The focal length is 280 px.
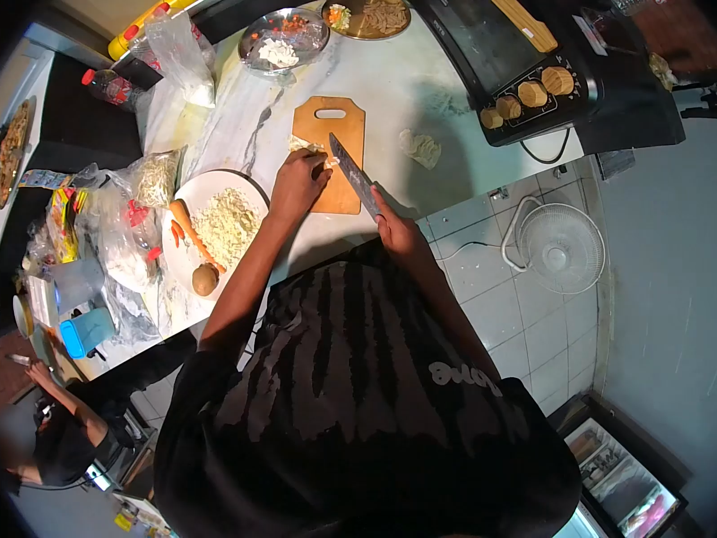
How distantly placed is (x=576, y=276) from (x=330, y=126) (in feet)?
4.153

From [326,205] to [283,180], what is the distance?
115 millimetres

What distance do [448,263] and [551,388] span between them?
1545 millimetres

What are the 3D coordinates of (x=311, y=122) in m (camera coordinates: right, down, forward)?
(-0.091, -0.276, 0.464)

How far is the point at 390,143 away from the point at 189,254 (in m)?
0.460

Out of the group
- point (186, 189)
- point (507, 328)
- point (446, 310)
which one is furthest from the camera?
point (507, 328)

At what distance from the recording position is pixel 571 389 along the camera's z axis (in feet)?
5.765

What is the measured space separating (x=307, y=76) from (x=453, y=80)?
1.020ft

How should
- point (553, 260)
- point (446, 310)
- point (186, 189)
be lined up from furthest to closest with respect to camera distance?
point (553, 260), point (186, 189), point (446, 310)

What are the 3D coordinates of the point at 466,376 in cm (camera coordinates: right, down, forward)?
(10.6, 10.5, 24.1)

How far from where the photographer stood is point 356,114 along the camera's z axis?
467 millimetres

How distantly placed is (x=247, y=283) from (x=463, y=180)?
44.3cm

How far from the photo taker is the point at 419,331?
1.013ft

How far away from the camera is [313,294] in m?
0.368

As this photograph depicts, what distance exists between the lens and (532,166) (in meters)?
0.502

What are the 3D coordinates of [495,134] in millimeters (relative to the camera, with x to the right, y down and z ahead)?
(274, -277, 464)

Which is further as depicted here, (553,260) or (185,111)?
(553,260)

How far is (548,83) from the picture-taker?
236mm

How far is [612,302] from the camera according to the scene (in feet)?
4.614

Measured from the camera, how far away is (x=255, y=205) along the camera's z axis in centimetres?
48.7

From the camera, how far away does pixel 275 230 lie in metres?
0.402

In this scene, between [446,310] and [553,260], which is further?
[553,260]

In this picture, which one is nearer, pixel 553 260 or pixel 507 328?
pixel 553 260
